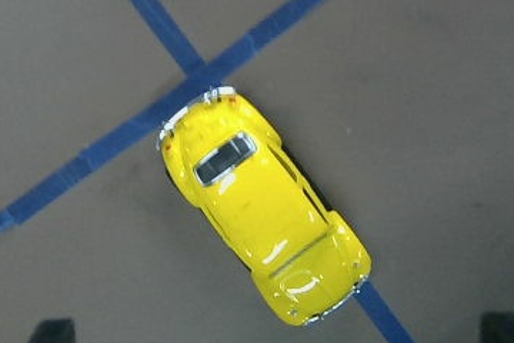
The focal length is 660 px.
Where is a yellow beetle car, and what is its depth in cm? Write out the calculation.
Position in the image: (229, 163)
Edges: (185, 107), (340, 305)
Span in the image = √((340 - 185)² + (305 - 107)²) = 251 px
True span ≈ 10.8 cm
Depth = focal length × true span / span in the image = 660 × 10.8 / 251 = 28.4 cm
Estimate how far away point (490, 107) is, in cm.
29.8
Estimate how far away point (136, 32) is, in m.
0.28
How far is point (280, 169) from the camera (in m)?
0.26
